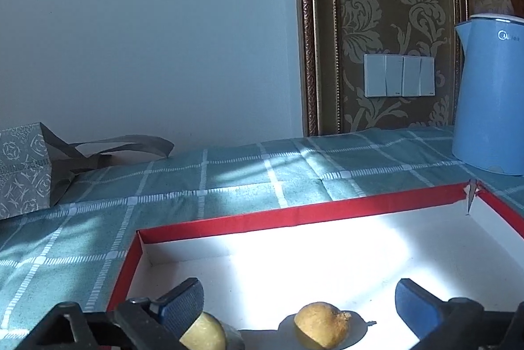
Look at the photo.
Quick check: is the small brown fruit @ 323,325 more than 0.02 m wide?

Yes.

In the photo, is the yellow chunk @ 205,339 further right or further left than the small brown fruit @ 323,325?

Left.

